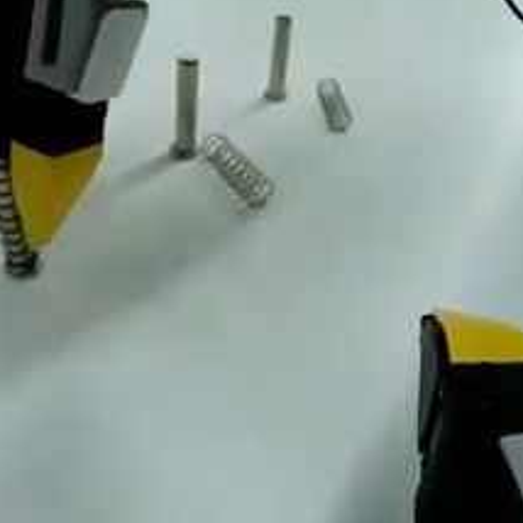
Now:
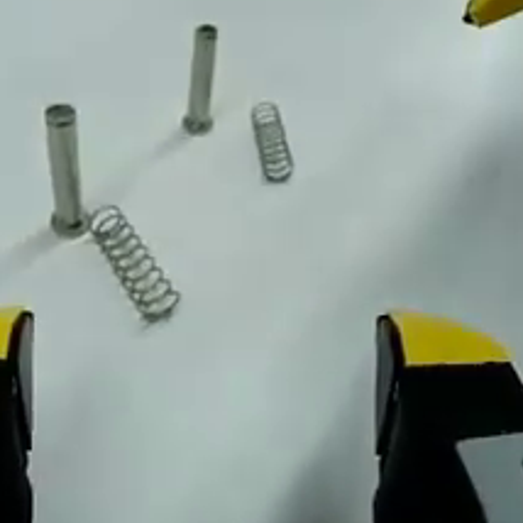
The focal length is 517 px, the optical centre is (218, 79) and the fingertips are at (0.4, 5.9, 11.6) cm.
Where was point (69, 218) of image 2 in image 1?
[184, 146]
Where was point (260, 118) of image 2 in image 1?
[324, 91]
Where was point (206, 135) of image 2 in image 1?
[282, 104]
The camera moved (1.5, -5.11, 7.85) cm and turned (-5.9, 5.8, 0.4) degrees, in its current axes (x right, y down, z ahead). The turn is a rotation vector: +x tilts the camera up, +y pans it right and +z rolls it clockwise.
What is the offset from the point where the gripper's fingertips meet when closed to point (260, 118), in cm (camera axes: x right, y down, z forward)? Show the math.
Same point in image 1: (324, 91)
Lens distortion: small
Corrected for the turn = (324, 91) rotated by (5.9, -5.8, -0.4) degrees = (270, 37)
Disparity in y = 37 − 118 = -81 px
Pixels from centre = 37 − 79 = -42 px
Depth = (focal length × move down − pixels from centre × move ahead) ÷ disparity = (517 × (-5.11) − (-42) × 7.85) ÷ (-81) = (-2641.87 − (-329.7)) ÷ (-81) = -2312.17 ÷ (-81) = 28.5 cm
Right of the camera = (x − centre x) × depth ÷ focal length = (260 − 218) × 28.5 ÷ 517 = 2.3 cm
Down from the camera = (y − centre y) × depth ÷ focal length = (118 − 79) × 28.5 ÷ 517 = 2.1 cm
Offset = (right, down, depth) − fingertips = (2.3, 2.1, 28.5) − (0.4, 5.9, 11.6) = (1.9, -3.8, 16.9) cm
Would closing now pinch that exact spot? no
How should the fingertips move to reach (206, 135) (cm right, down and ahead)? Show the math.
Same point in image 1: (282, 104)
Lens distortion: small
Corrected for the turn = (282, 104) rotated by (5.9, -5.8, -0.4) degrees = (229, 50)
Disparity in y = 50 − 135 = -85 px
Pixels from centre = 50 − 79 = -29 px
Depth = (focal length × move down − pixels from centre × move ahead) ÷ disparity = (517 × (-5.11) − (-29) × 7.85) ÷ (-85) = (-2641.87 − (-227.65)) ÷ (-85) = -2414.22 ÷ (-85) = 28.4 cm
Right of the camera = (x − centre x) × depth ÷ focal length = (206 − 218) × 28.4 ÷ 517 = -0.7 cm
Down from the camera = (y − centre y) × depth ÷ focal length = (135 − 79) × 28.4 ÷ 517 = 3.1 cm
Offset = (right, down, depth) − fingertips = (-0.7, 3.1, 28.4) − (0.4, 5.9, 11.6) = (-1.1, -2.8, 16.8) cm
Would closing now pinch that exact spot? no
